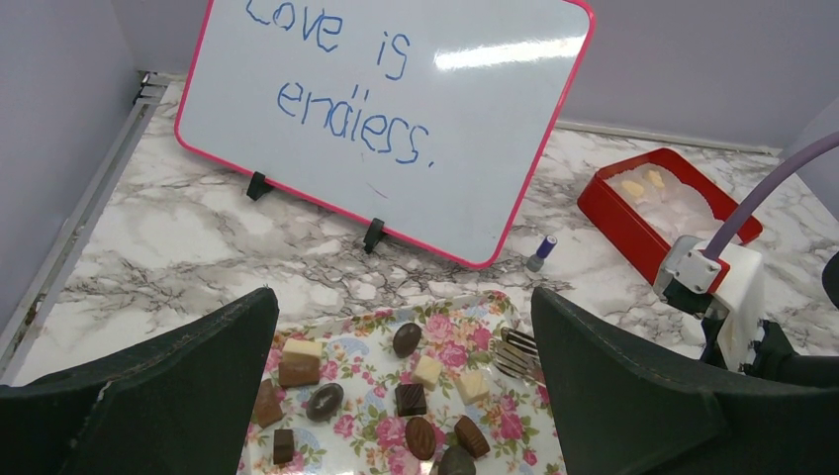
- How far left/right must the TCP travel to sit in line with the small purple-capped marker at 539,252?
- 148 millimeters to the right
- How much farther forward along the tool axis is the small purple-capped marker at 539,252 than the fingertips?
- 239 millimeters
